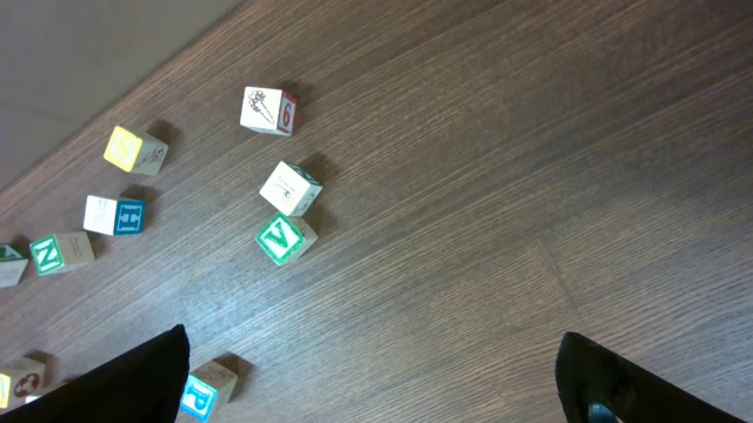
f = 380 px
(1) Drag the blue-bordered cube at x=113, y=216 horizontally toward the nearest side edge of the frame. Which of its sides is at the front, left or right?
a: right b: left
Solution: b
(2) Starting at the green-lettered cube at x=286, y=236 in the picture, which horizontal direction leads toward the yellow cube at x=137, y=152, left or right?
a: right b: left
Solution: b
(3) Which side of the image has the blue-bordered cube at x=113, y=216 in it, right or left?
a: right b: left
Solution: b
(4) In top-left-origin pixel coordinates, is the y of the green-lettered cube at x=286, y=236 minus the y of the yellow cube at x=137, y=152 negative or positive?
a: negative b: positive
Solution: b
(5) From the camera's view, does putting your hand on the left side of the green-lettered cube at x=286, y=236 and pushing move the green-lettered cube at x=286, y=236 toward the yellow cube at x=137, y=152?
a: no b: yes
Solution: a
